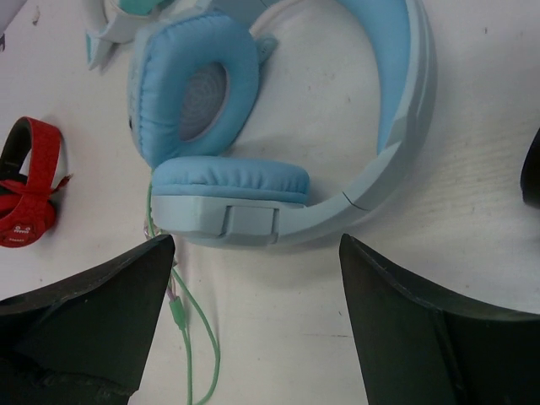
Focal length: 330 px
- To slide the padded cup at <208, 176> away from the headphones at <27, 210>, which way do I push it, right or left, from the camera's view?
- Right.
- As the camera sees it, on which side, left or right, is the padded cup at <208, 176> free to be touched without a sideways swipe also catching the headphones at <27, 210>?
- Right.
